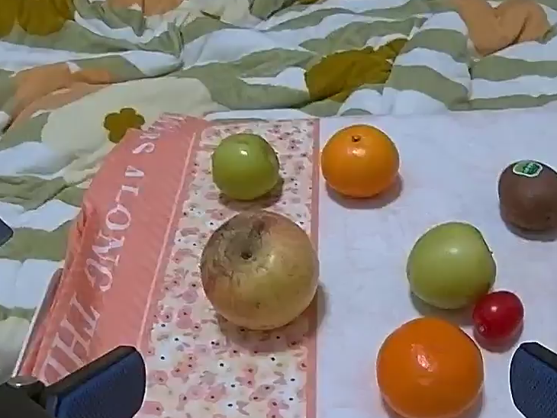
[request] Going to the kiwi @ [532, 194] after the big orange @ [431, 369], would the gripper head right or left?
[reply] right
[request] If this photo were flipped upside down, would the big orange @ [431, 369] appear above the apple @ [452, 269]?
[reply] yes
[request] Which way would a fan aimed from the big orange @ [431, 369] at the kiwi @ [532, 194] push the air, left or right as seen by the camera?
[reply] right
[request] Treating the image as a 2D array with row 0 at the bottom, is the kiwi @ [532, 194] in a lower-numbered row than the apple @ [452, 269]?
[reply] no
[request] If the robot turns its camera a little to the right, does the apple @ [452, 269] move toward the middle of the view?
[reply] yes
